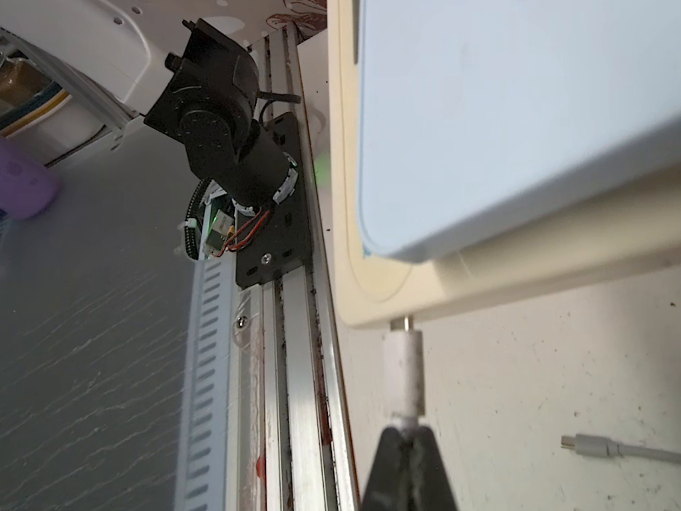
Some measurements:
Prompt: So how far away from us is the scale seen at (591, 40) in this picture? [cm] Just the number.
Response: 4.2

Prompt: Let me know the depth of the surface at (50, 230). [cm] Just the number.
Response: 63.7

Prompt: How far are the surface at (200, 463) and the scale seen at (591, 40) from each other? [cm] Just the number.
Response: 36.4

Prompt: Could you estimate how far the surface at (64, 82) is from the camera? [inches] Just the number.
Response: 25.7

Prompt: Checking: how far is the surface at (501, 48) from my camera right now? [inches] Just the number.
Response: 2.1

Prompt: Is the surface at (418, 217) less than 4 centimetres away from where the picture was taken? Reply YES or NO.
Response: NO

